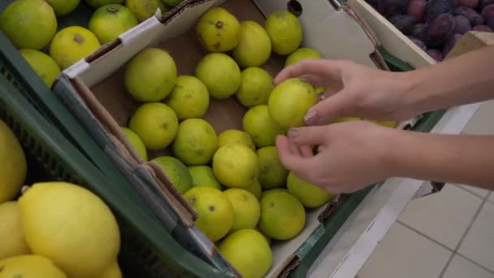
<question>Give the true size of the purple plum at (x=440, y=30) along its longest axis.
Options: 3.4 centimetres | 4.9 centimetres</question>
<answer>4.9 centimetres</answer>
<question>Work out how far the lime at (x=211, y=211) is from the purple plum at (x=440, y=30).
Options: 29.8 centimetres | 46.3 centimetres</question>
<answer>46.3 centimetres</answer>
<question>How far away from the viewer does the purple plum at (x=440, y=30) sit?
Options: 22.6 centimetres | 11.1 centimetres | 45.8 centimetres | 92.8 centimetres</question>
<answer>92.8 centimetres</answer>
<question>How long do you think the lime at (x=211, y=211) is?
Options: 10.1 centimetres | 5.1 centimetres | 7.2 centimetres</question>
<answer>5.1 centimetres</answer>
